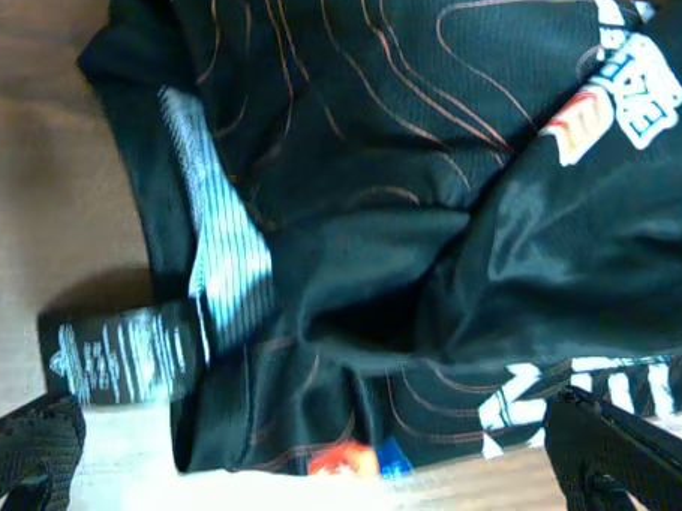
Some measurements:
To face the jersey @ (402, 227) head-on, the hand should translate 0.027 m right and 0.011 m up.
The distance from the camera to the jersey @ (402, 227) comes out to 0.148 m.
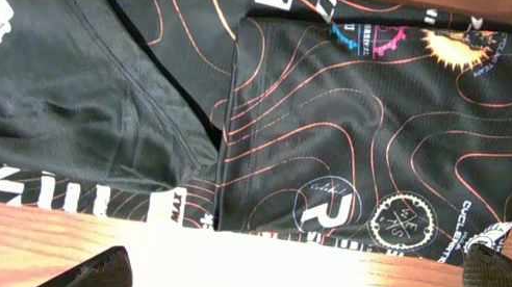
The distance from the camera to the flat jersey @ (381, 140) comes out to 0.202 m.
